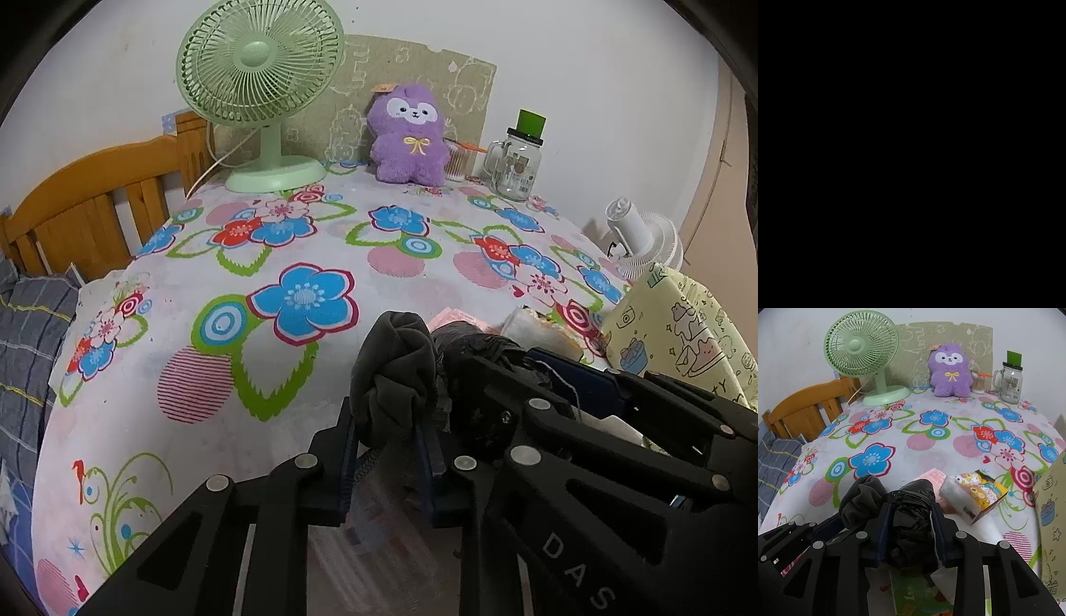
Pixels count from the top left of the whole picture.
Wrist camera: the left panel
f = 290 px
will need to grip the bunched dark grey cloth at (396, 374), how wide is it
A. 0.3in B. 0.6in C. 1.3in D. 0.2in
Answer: C.
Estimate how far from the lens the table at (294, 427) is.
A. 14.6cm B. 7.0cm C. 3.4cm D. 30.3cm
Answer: A.
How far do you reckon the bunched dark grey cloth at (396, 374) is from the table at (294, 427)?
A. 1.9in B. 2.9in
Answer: B.
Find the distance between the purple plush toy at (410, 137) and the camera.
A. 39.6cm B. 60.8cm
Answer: A.
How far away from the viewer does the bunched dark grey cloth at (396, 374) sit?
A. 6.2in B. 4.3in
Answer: B.
